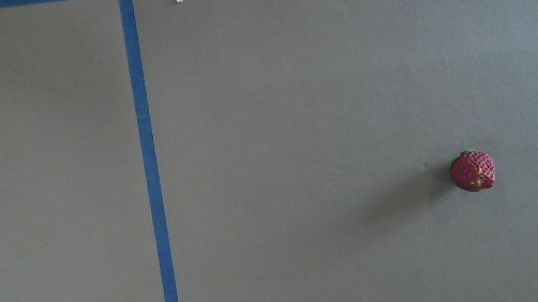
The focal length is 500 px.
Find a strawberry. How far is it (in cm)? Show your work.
Position in the image: (474, 168)
Edges: (473, 150), (473, 191)
Apparent span = 191 - 150 = 41 px
Real span ~ 3.0 cm
Depth = focal length * real span / apparent span = 500 * 3.0 / 41 = 36.6 cm
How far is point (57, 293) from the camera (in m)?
0.367
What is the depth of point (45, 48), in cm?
35.3
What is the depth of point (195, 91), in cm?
36.4
